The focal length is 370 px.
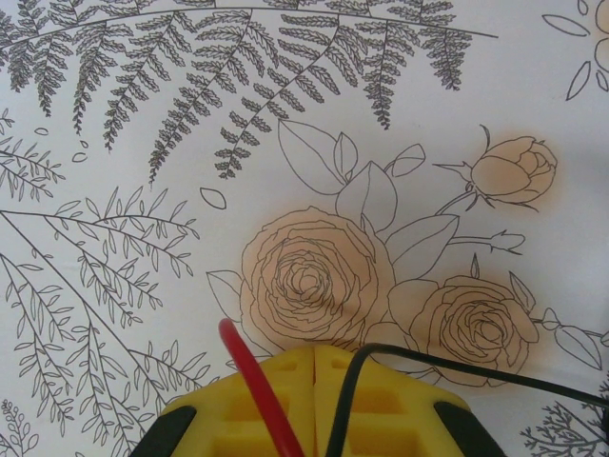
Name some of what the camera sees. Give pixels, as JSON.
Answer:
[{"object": "dark strand", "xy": [347, 401]}, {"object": "red wire", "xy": [249, 381]}]

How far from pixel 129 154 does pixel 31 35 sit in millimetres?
55

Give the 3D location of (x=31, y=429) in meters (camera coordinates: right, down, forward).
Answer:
(-0.082, 0.060, 0.109)

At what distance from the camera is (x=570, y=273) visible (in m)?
0.085

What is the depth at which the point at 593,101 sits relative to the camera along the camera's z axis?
0.087 m

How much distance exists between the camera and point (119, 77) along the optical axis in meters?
0.112

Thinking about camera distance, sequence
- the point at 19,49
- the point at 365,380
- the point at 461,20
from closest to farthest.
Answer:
the point at 365,380 < the point at 461,20 < the point at 19,49

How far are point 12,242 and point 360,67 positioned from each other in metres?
0.118

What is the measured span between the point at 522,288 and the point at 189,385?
0.089m

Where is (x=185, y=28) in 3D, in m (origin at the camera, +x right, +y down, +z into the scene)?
(-0.036, -0.059, 0.108)

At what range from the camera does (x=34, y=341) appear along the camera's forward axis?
111 millimetres

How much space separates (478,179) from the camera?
0.091 meters

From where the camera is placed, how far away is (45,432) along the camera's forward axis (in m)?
0.109

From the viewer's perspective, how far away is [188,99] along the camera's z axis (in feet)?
0.350

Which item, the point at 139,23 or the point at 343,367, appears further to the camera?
the point at 139,23

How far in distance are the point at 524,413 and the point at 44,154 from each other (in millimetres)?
152

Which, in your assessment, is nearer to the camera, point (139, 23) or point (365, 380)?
point (365, 380)

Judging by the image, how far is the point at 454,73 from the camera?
0.306 ft
